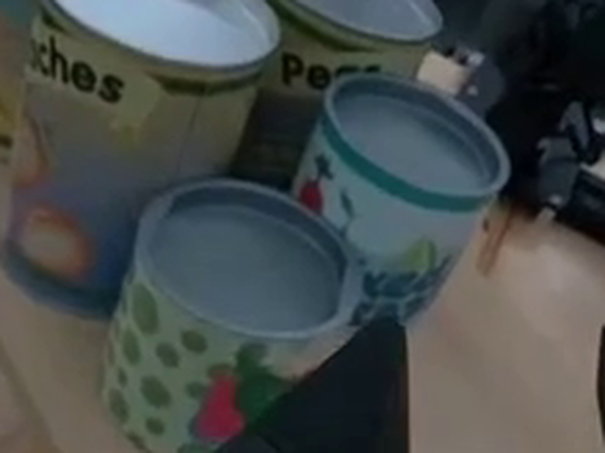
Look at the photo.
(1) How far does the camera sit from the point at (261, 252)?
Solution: Roughly 26.4 cm.
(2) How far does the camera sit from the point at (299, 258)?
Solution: Roughly 26.8 cm.
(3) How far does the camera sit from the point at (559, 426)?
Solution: Roughly 32.5 cm.
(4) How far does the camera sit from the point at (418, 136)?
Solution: Roughly 28.9 cm.
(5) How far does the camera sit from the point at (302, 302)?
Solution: Roughly 25.5 cm.
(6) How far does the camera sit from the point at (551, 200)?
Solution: Roughly 71.2 cm.
